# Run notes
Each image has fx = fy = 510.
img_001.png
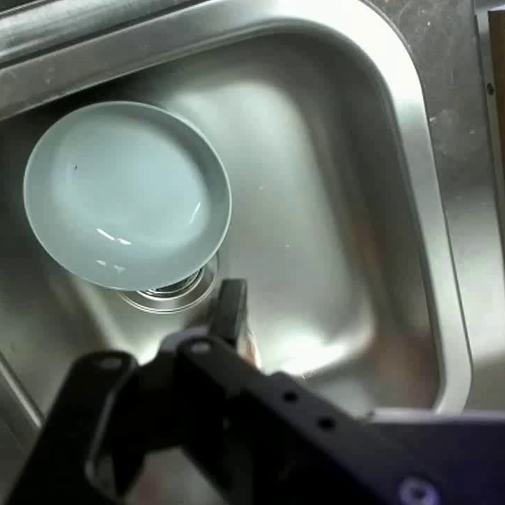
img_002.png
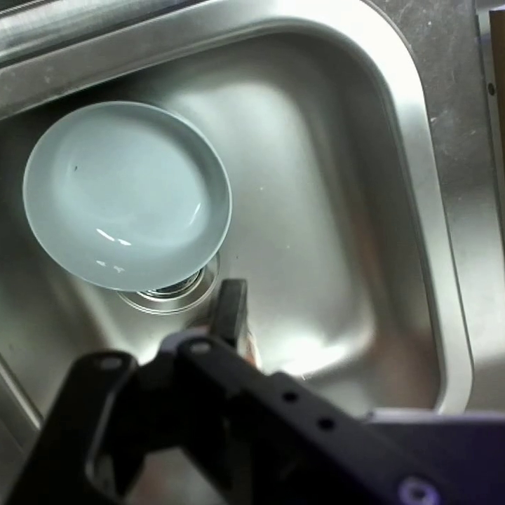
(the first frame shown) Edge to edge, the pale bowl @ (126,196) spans 19.0 centimetres.
